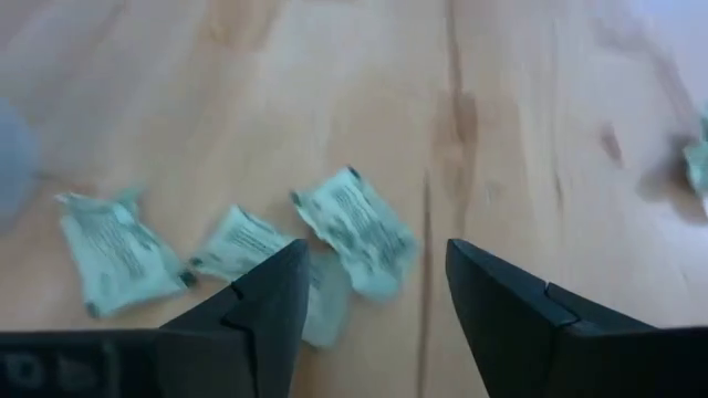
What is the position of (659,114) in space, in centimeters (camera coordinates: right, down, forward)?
(14.5, -3.9, 16.8)

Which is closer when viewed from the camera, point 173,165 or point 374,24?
point 173,165

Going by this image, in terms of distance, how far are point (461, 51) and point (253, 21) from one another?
11.1 cm

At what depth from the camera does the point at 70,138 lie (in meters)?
0.151

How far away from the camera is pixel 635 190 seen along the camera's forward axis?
0.481ft

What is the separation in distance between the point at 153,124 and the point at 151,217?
0.046 m

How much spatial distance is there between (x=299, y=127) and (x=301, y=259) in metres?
0.080

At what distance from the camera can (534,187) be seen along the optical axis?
5.74 inches

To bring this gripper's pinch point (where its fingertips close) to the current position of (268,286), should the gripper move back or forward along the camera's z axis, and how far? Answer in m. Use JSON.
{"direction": "back", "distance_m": 0.035}

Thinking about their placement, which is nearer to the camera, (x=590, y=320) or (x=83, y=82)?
(x=590, y=320)

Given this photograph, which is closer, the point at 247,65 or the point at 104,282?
the point at 104,282

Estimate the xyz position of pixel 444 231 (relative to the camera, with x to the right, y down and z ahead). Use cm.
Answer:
(3.5, 1.3, 13.5)

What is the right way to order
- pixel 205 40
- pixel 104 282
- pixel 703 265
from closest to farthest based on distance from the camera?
pixel 104 282
pixel 703 265
pixel 205 40

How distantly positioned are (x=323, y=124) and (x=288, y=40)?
2.33 inches

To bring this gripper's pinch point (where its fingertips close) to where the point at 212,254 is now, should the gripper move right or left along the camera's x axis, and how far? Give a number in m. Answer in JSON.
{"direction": "left", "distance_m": 0.059}

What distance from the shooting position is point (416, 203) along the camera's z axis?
14.1cm

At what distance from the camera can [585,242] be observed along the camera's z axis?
0.135 m

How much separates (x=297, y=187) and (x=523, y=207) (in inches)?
3.52

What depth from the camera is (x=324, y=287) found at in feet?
0.389

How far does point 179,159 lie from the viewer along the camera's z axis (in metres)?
0.148

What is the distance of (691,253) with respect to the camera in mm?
133

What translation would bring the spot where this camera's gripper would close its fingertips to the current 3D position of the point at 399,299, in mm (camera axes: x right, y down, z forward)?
(6, 16, 13)

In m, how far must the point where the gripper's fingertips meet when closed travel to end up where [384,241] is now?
0.019

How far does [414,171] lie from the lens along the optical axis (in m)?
0.148

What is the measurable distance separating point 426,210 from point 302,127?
64mm

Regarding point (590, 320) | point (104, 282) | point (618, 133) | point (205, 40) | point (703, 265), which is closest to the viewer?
point (590, 320)

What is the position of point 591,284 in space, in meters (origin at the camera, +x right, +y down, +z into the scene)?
(0.085, 0.031, 0.127)
